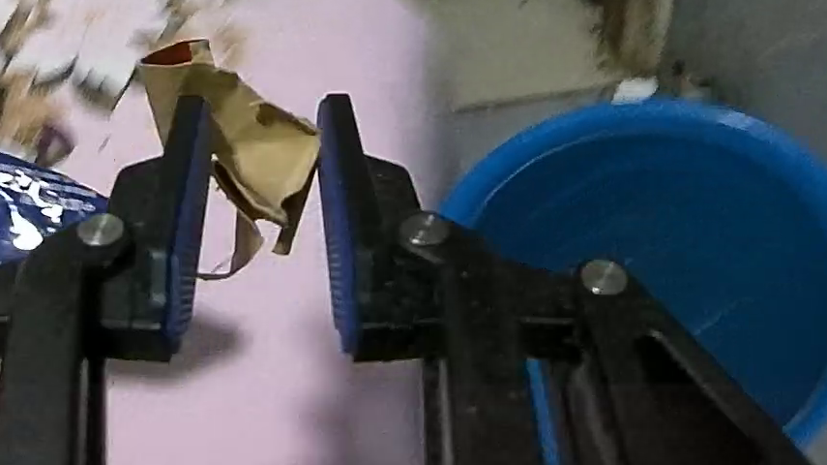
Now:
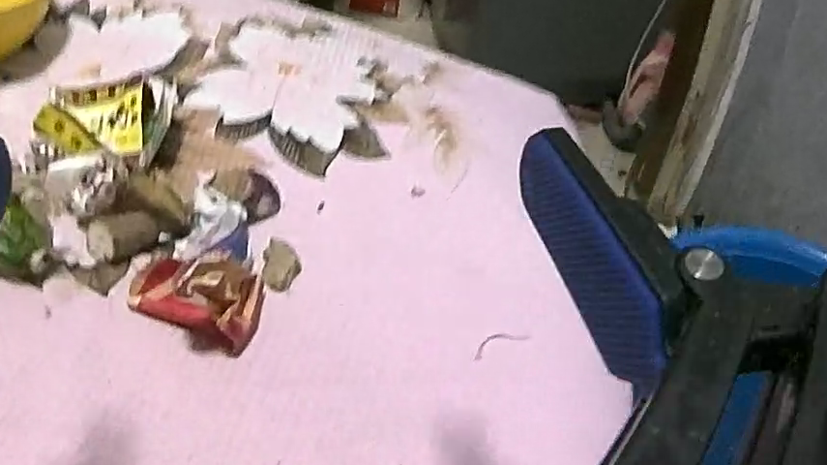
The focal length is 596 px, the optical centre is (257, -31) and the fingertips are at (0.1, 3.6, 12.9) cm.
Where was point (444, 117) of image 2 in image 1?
[235, 35]
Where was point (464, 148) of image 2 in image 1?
[249, 64]
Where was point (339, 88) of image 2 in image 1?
[136, 24]
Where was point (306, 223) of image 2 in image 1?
[89, 160]
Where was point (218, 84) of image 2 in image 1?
[35, 45]
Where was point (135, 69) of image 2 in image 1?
out of view
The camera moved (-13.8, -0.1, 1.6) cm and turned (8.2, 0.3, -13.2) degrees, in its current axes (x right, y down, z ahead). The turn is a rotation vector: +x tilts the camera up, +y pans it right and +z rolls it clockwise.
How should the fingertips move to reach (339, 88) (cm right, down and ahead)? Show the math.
In image 1: (136, 24)
Lens distortion: small
Without the rotation = (136, 24) rotated by (-8.2, -0.3, 13.2) degrees = (111, 81)
Disparity in x = 111 - 339 = -228 px
Pixels from centre = 111 - 257 = -146 px
Depth = (focal length × move right - pixels from centre × move ahead) / disparity = (596 × (-13.8) - (-146) × 1.6) / (-228) = (-8224.8 - (-233.6)) / (-228) = -7991.2 / (-228) = 35.0 cm
Right of the camera = (x - centre x) × depth / focal length = (339 - 257) × 35.0 / 596 = 4.8 cm
Down from the camera = (y - centre y) × depth / focal length = (88 - (-31)) × 35.0 / 596 = 7.0 cm
From the fingertips = (right, down, depth) - fingertips = (4.8, 7.0, 35.0) - (0.1, 3.6, 12.9) = (4.7, 3.4, 22.1) cm
Is that point where the fingertips would close? no
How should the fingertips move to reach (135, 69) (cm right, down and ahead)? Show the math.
In image 1: out of view, so can't triangulate
Depth ≈ 35.8 cm
Right of the camera ≈ -7.5 cm
Down from the camera ≈ 6.1 cm
From the fingertips = (right, down, depth) - fingertips = (-7.5, 6.1, 35.8) - (0.1, 3.6, 12.9) = (-7.6, 2.5, 22.9) cm
Is that point where the fingertips would close? no
